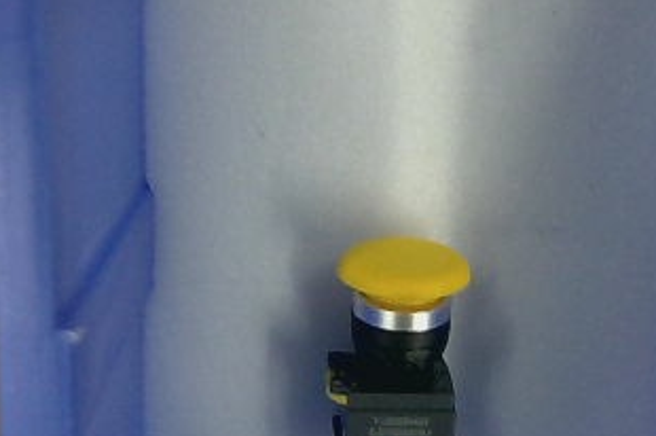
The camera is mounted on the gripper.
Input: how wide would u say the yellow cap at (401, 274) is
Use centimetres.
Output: About 4.2 cm, judging by the image.
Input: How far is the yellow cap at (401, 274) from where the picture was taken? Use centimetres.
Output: 31.6 cm, roughly.
